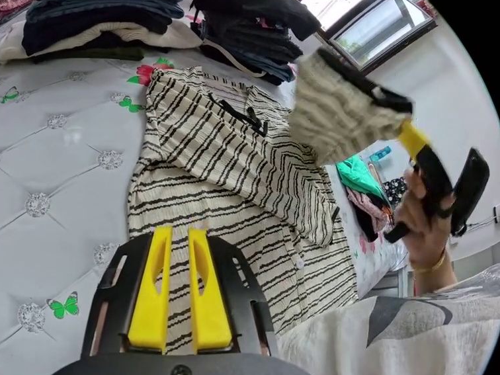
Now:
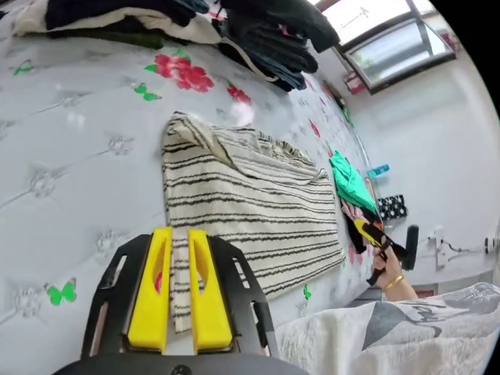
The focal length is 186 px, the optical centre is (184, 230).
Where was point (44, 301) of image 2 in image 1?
[48, 315]
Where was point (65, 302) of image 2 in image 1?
[68, 315]
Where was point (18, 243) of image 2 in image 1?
[20, 261]
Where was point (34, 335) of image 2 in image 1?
[41, 349]
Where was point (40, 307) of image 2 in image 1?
[44, 321]
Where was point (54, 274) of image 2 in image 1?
[55, 288]
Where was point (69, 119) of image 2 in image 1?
[59, 139]
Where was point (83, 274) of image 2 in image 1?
[84, 287]
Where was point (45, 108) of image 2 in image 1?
[35, 132]
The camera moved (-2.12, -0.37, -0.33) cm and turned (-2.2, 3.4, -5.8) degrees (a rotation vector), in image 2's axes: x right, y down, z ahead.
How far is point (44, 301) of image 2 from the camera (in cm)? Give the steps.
In image 1: (48, 315)
Lens distortion: too large to triangulate
Depth ≈ 17.2 cm
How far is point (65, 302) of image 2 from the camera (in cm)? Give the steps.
In image 1: (68, 315)
Lens distortion: too large to triangulate
Depth ≈ 18.3 cm
